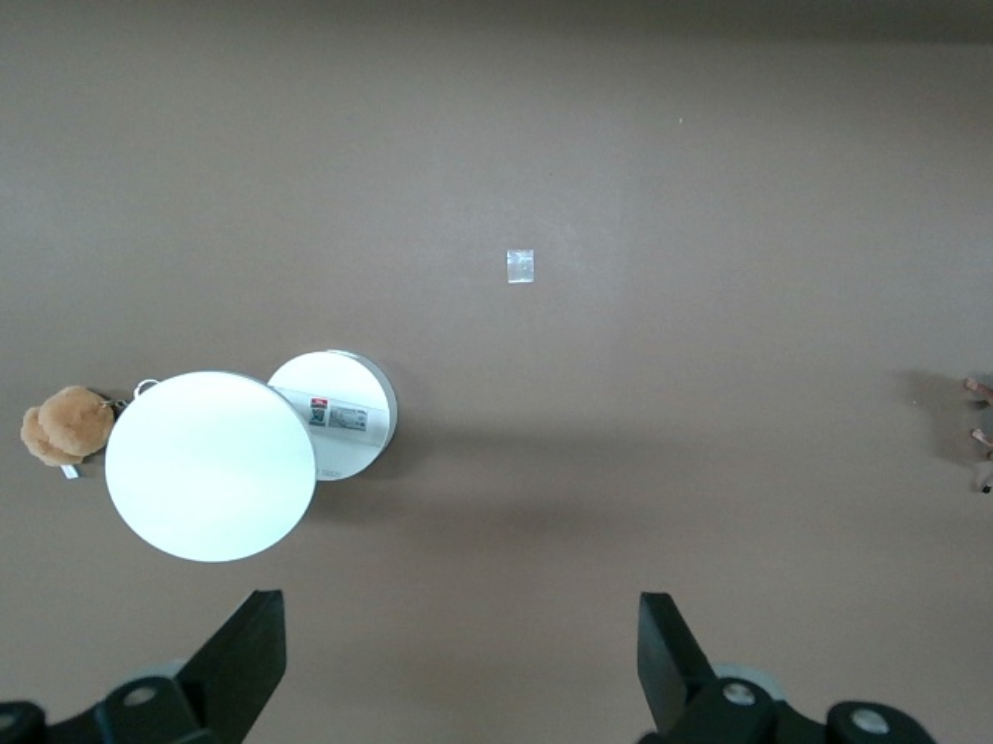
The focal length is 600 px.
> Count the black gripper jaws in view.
There are two black gripper jaws.
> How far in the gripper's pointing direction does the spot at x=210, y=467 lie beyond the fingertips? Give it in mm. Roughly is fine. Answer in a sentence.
The along-axis distance from the fingertips to the spot at x=210, y=467 works out to 193 mm.
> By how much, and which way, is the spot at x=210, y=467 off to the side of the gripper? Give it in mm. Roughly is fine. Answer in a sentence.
The left-right offset of the spot at x=210, y=467 with respect to the end effector is 164 mm left.
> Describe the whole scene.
A plain greyish-brown surface is seen from above, with two black gripper jaws at the bottom edge. On the left, a white round object with a bright, flat top and a smaller white disc bearing a label sit beside a fuzzy tan item. A small shiny clear square lies near the middle, and part of another object shows at the right edge.
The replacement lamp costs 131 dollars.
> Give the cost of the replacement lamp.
131 dollars
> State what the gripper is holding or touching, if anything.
The gripper isn't holding anything; its jaws are open and empty.
